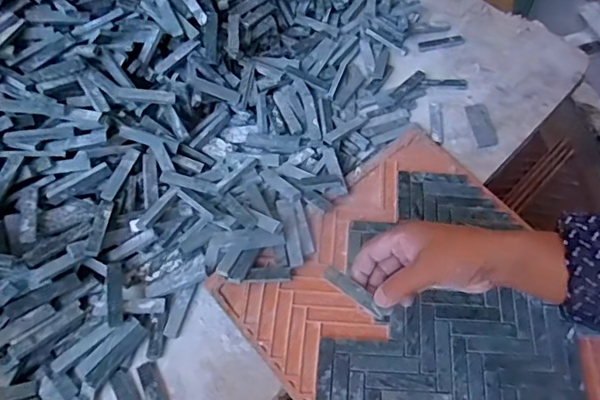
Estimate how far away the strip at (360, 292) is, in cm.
41.5
